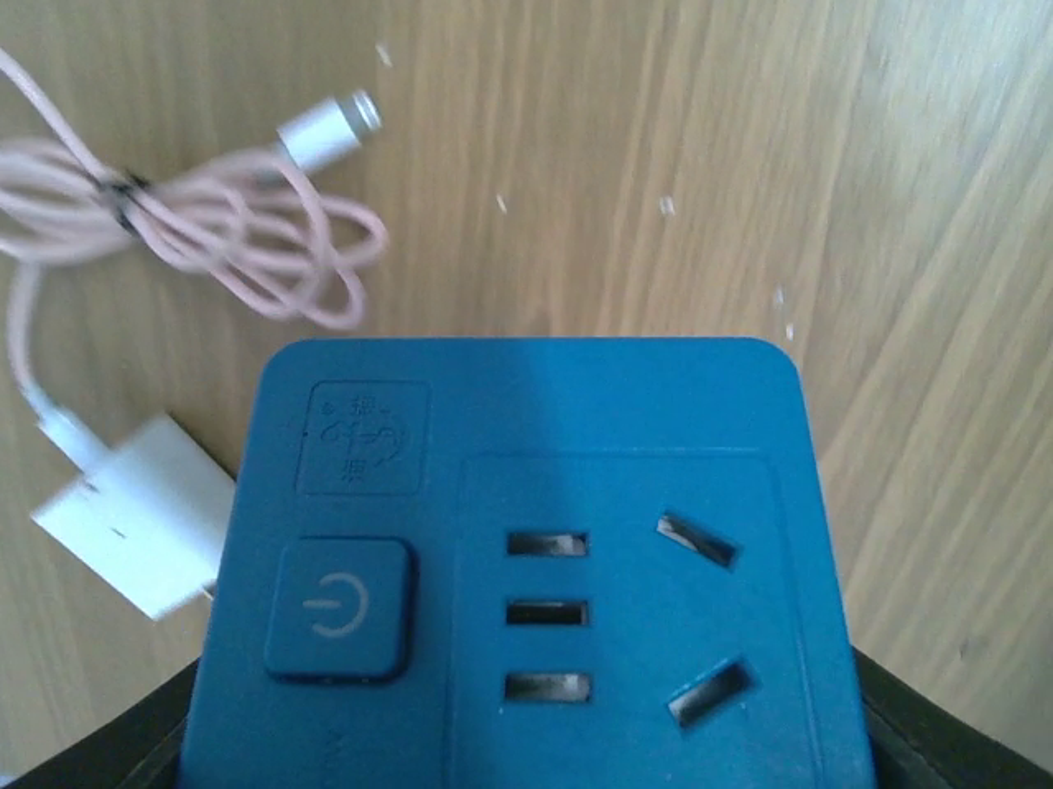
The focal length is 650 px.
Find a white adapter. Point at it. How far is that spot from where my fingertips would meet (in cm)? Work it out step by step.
Where the fingertips would meet: at (529, 632), depth ≈ 9.5 cm
White adapter: at (143, 513), depth ≈ 16.3 cm
Forward = object depth − fingertip depth = 16.3 − 9.5 = 6.8 cm
Right of the fingertips ≈ -9.8 cm
Down from the fingertips ≈ -0.5 cm
Straight-line distance = √(forward² + right² + down²) = √(6.8² + (-9.8)² + (-0.5)²) = 11.9 cm
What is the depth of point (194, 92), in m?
0.142
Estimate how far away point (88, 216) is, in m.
0.136
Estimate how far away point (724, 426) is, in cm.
7.0
